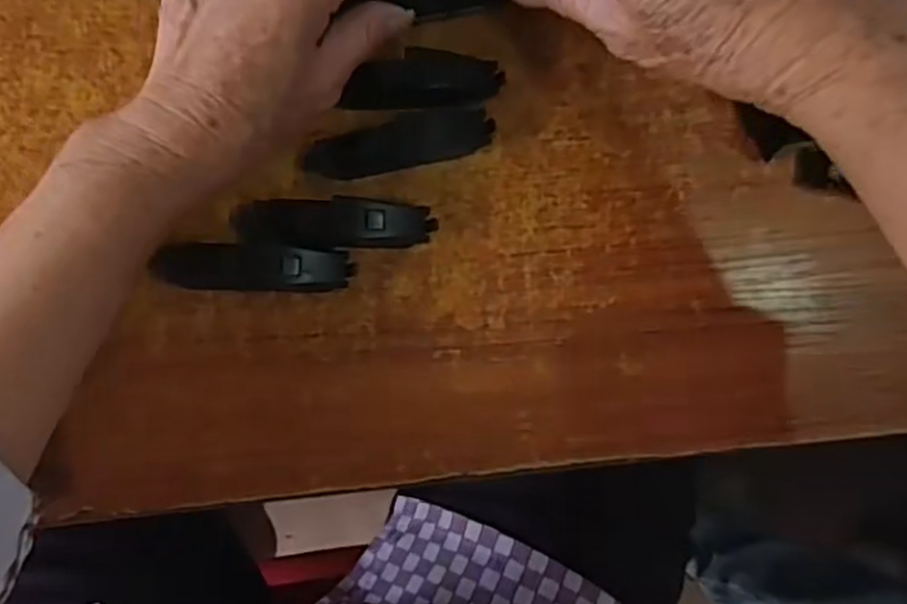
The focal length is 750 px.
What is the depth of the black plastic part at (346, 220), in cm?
32.6
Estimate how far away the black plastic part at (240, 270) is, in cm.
32.4
